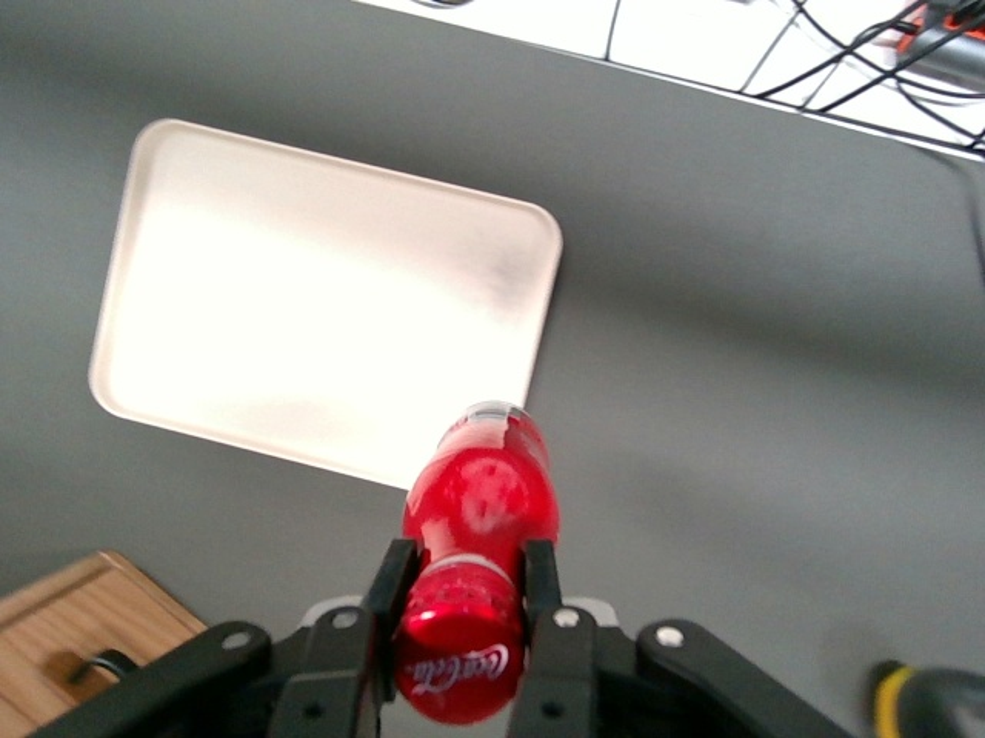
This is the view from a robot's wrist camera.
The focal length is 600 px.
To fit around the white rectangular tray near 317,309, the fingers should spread 10.5 in.
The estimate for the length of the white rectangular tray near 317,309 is 15.2 in.
